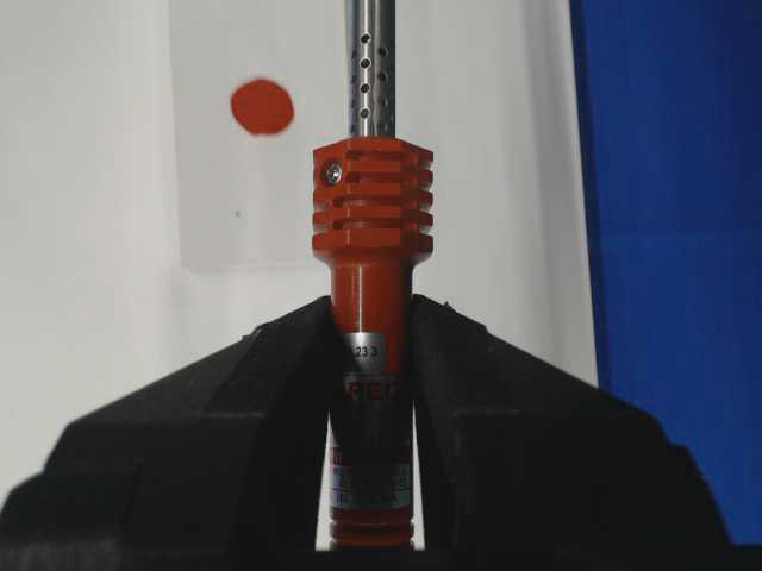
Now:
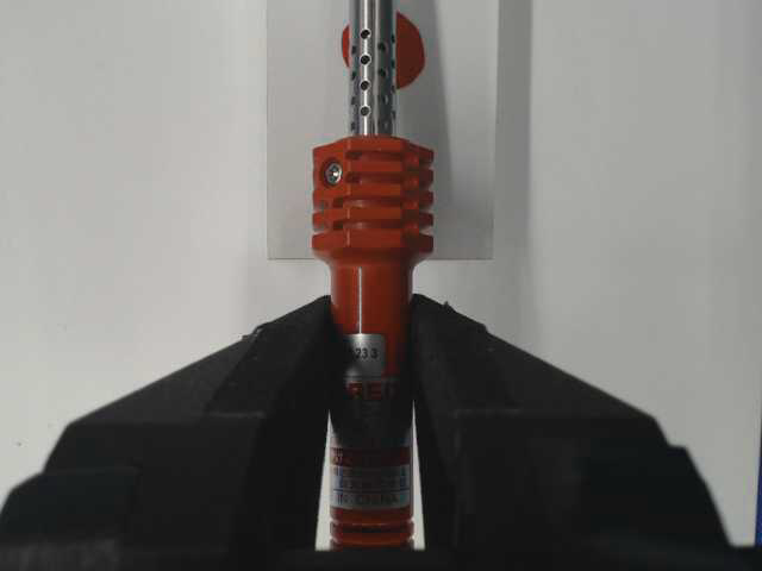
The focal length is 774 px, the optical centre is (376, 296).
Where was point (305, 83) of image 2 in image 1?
[206, 135]
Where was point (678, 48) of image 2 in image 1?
[497, 97]
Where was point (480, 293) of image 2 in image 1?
hidden
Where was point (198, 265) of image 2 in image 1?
[130, 281]
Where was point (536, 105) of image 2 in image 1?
hidden
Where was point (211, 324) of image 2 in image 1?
[142, 327]
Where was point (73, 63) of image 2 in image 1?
[27, 131]
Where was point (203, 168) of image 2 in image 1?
[131, 205]
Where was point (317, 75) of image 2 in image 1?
[215, 129]
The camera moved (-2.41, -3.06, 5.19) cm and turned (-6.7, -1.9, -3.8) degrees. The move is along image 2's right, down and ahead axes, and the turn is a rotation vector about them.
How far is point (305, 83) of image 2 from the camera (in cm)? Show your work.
Match in image 1: (206, 135)
Lens distortion: small
Corrected for the turn = (206, 135) rotated by (6.7, 1.9, 3.8) degrees = (242, 29)
Shift in x = 242 - 305 = -63 px
Pixels from centre = 242 - 376 = -134 px
Depth = (focal length * move right - pixels from centre * move ahead) / shift = (774 * (-2.41) - (-134) * 5.19) / (-63) = (-1865.34 - (-695.46)) / (-63) = -1169.88 / (-63) = 18.6 cm
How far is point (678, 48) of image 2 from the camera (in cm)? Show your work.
Match in image 1: (497, 97)
Lens distortion: small
Corrected for the turn = (497, 97) rotated by (6.7, 1.9, 3.8) degrees = (545, 5)
Shift in x = 545 - 678 = -133 px
Pixels from centre = 545 - 376 = 169 px
Depth = (focal length * move right - pixels from centre * move ahead) / shift = (774 * (-2.41) - 169 * 5.19) / (-133) = (-1865.34 - 877.11) / (-133) = -2742.45 / (-133) = 20.6 cm
